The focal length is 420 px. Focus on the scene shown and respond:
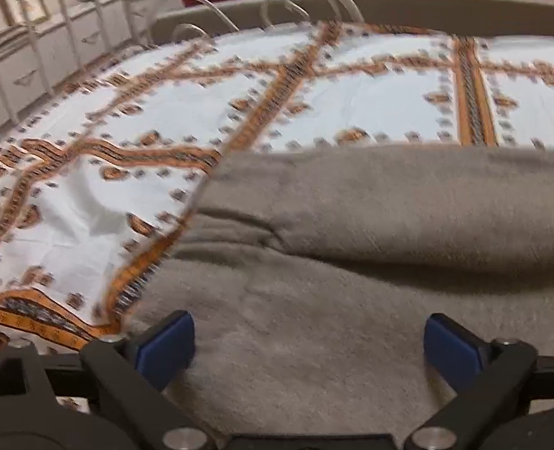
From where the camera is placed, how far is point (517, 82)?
36.9 cm

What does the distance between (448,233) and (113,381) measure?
0.512 feet

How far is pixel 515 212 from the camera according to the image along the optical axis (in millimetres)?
192

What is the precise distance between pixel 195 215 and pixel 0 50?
5.853ft

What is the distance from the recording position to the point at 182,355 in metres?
0.126

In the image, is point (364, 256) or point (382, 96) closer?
point (364, 256)

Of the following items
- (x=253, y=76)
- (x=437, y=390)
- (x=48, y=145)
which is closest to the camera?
(x=437, y=390)

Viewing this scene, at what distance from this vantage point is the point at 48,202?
32.2cm

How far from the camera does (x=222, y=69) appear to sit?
50.3 centimetres

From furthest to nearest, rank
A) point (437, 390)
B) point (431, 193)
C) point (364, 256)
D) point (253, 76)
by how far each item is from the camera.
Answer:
point (253, 76) → point (431, 193) → point (364, 256) → point (437, 390)

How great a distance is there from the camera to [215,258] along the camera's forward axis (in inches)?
7.35

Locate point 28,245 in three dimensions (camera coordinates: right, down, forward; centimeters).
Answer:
(-19.4, 1.6, 28.9)

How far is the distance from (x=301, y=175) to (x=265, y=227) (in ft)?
0.137

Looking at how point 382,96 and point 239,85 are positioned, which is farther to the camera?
point 239,85

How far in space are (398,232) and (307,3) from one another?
0.584 meters

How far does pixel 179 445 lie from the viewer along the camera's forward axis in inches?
2.30

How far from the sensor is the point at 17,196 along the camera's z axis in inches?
13.42

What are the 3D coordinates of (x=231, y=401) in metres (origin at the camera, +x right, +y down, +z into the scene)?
(-0.016, 0.058, 0.131)

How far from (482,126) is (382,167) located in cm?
14.5

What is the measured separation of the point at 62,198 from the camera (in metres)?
0.331

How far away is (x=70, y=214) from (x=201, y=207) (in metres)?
0.163

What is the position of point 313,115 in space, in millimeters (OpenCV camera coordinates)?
(32, -99, 373)

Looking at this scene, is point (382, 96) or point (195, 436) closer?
point (195, 436)
